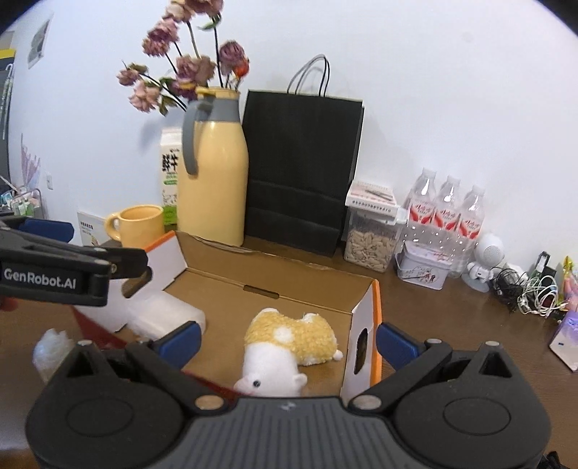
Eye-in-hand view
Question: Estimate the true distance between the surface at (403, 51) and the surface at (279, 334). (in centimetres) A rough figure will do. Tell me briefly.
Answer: That's roughly 63cm.

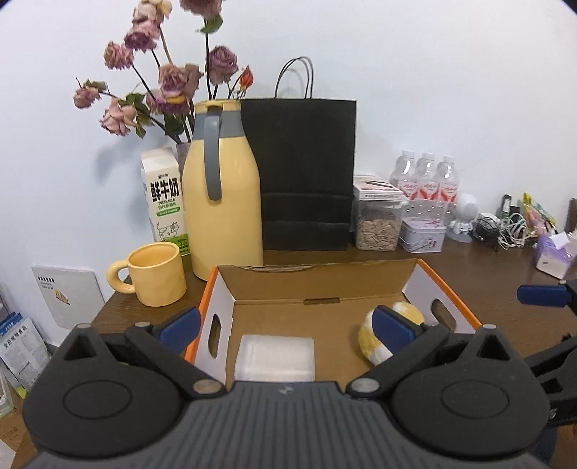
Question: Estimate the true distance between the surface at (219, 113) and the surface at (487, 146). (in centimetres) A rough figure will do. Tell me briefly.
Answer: That's roughly 74cm.

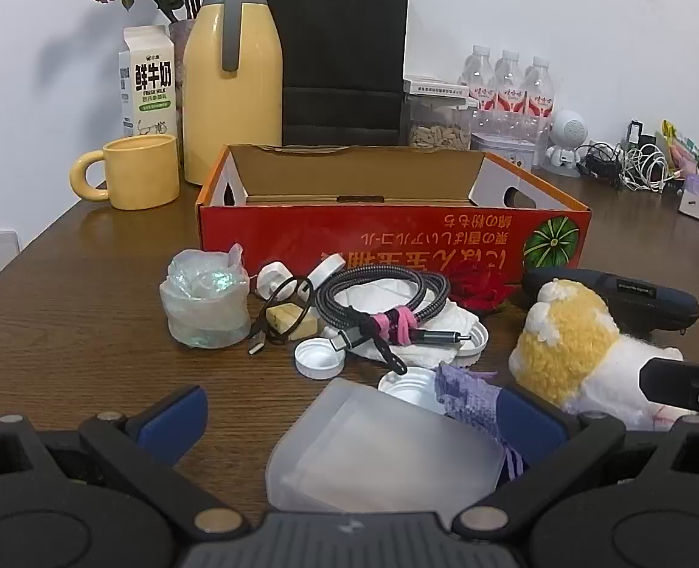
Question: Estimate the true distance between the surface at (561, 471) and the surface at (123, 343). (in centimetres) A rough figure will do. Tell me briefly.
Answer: That's roughly 28cm.

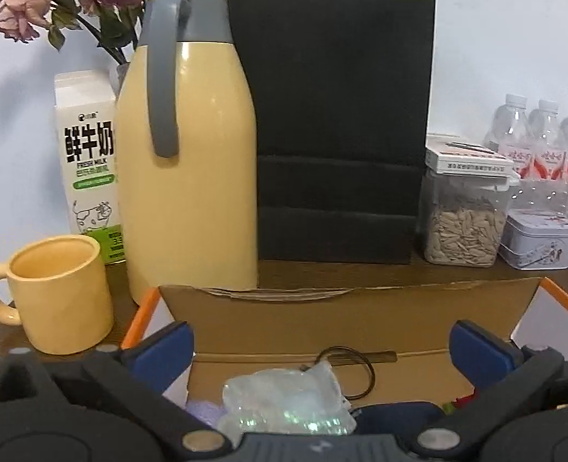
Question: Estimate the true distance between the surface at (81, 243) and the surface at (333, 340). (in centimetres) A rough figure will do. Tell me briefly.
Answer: That's roughly 25cm.

